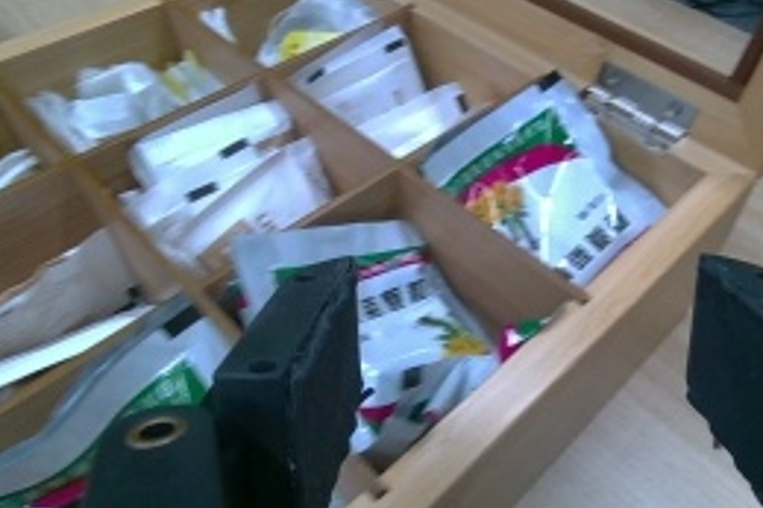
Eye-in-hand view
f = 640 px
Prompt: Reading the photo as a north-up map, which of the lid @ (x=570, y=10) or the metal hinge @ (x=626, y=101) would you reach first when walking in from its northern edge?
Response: The lid.

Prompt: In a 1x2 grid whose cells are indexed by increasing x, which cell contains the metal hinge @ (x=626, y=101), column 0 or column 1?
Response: Column 1.

